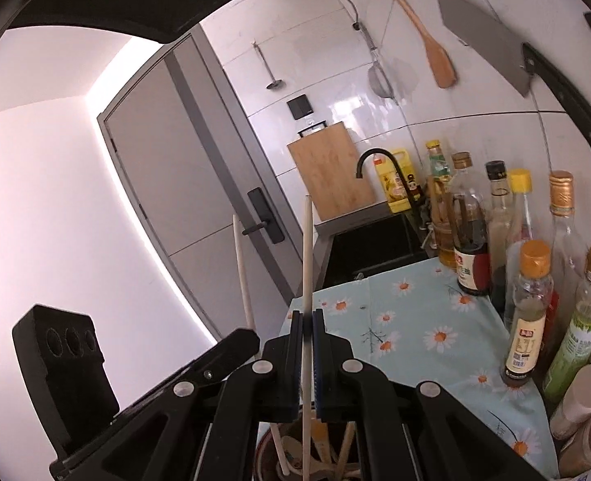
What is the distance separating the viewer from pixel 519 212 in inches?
8.41

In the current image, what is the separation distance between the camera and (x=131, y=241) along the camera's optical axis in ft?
4.336

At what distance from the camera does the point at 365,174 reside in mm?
974

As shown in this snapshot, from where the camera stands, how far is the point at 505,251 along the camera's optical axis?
269 millimetres

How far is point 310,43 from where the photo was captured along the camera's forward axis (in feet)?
2.640

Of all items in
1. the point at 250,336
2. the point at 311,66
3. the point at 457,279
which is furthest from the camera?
the point at 311,66

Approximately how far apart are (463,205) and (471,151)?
152mm

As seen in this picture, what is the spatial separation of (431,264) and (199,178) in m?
1.110

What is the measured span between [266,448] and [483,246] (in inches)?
16.47

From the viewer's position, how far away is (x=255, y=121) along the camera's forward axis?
39.51 inches

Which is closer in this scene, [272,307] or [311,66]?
[311,66]

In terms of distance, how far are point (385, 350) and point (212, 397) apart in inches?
15.50

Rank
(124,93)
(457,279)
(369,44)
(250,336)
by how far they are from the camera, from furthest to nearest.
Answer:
(124,93), (369,44), (457,279), (250,336)

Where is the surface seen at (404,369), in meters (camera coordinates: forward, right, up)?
(0.329, 0.170, -0.201)

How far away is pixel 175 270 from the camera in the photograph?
146.6cm

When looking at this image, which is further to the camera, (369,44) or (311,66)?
(311,66)

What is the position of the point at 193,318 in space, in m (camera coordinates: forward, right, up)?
(1.581, -0.711, -0.531)

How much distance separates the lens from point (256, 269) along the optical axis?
1.334 metres

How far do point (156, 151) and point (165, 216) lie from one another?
38.3cm

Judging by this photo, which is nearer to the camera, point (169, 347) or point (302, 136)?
point (302, 136)

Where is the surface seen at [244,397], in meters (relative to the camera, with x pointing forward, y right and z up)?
(0.063, -0.016, -0.046)

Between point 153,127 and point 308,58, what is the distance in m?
0.882

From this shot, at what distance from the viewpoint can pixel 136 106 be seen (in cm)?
107.8
